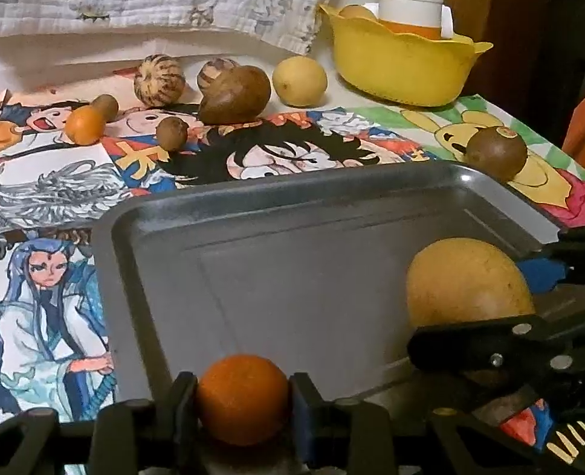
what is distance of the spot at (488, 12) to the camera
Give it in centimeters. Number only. 54
